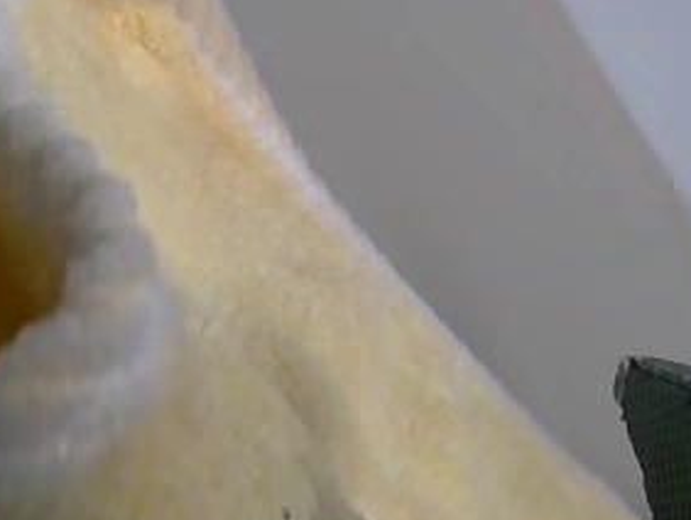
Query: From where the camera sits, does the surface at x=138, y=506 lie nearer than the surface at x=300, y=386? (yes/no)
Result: Yes
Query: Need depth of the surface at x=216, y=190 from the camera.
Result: 14.8 centimetres
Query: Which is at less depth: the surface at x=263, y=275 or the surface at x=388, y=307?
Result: The surface at x=263, y=275
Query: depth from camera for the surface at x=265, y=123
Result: 16.6 centimetres
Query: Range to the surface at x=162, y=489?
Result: 7.5 centimetres
